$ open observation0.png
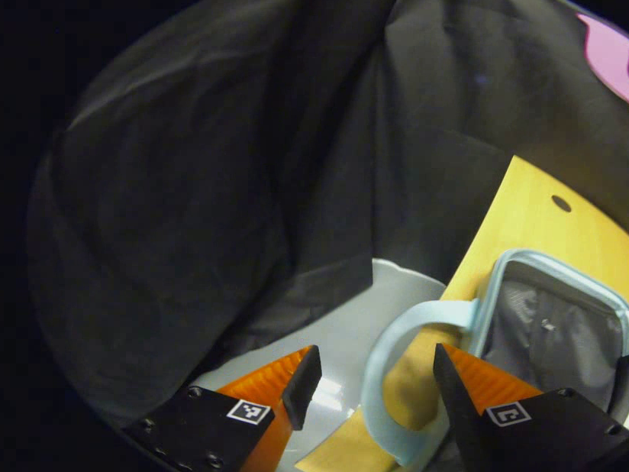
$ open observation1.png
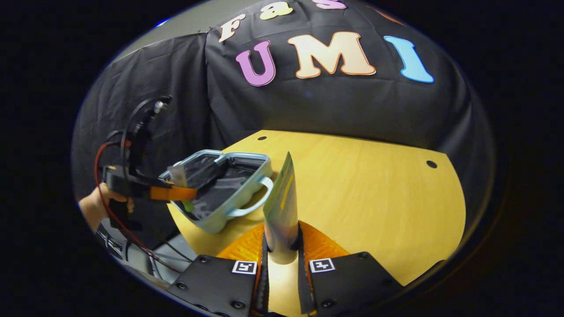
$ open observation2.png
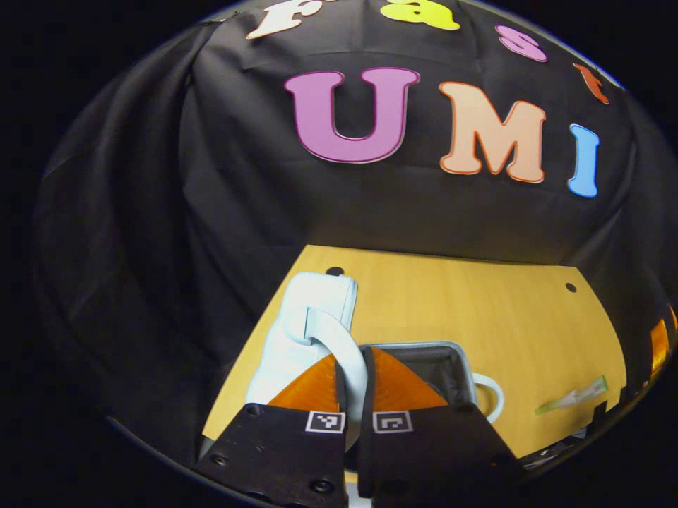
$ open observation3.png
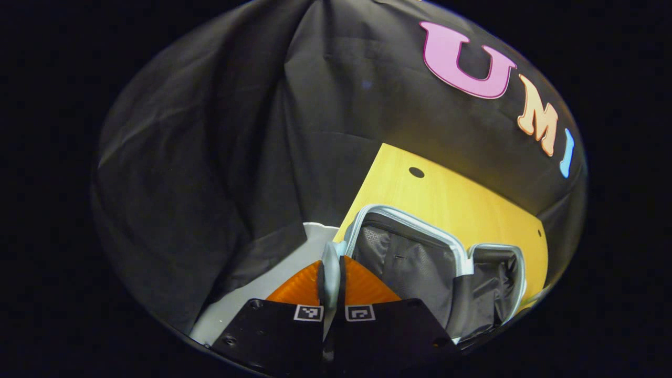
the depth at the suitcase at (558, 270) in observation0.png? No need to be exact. 14 centimeters
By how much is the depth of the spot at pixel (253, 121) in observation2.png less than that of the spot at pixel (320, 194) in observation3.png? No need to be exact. 35 centimeters
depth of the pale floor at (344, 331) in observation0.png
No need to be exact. 76 centimeters
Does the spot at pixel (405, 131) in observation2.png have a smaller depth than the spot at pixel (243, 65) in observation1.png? yes
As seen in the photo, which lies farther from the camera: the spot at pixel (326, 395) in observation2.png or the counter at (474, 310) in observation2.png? the counter at (474, 310) in observation2.png
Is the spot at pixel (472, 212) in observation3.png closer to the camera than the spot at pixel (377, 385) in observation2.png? no
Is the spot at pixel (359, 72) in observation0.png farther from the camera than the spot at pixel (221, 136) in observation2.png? no
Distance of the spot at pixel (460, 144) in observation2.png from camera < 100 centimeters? yes
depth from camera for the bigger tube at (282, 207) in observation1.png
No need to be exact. 9 centimeters
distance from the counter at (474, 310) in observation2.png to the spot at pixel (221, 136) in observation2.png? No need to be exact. 94 centimeters
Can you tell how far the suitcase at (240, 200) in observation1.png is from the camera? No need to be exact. 34 centimeters
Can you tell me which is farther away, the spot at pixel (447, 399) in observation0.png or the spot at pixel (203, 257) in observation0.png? the spot at pixel (203, 257) in observation0.png
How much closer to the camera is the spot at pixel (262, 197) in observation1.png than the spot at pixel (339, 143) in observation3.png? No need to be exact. 24 centimeters
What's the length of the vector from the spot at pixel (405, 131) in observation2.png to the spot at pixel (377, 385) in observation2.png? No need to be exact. 58 centimeters
